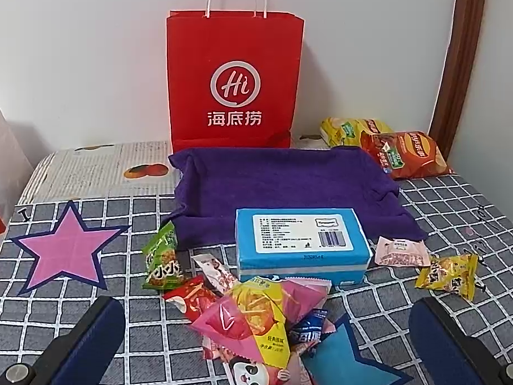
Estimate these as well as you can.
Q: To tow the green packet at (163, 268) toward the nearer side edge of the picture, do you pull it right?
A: No
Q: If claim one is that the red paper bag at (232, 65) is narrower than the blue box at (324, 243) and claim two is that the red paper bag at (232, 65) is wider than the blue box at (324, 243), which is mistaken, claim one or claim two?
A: Claim one
